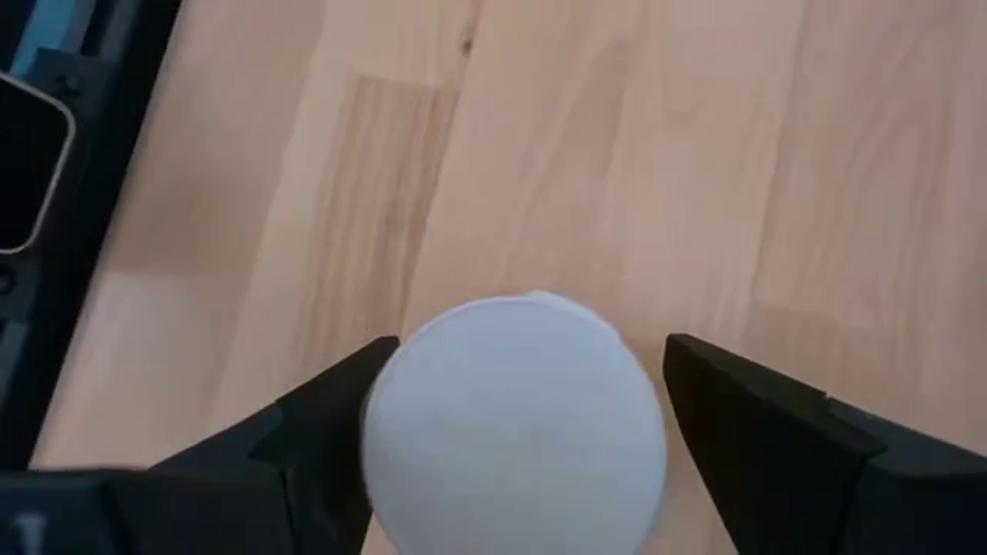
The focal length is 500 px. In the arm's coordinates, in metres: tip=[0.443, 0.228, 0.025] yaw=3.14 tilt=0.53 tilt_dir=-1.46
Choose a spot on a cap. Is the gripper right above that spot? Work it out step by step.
Cap: pixel (512, 417)
Spot straight below the gripper: (541, 362)
Gap right in the image ≈ -0.005 m
Gap up in the image ≈ -0.008 m
Image right, in the arm's axes = (cos(yaw), sin(yaw)) = (cos(3.14), sin(3.14)) = (-1.000, 0.002)
Image up, in the arm's axes = (-sin(yaw), cos(yaw)) = (-0.002, -1.000)
Move = gap right * image right + gap up * image up = -0.005 * (-1.000, 0.002) + (-0.008) * (-0.002, -1.000) = (0.005, 0.008) m
New position = tip + move = (0.443, 0.228) + (0.005, 0.008) = (0.448, 0.236) m
Distance to move = sqrt(0.005^2 + 0.008^2) = 0.009 m
Lined up (within 0.02 m)? 0.009 < 0.02, so yes
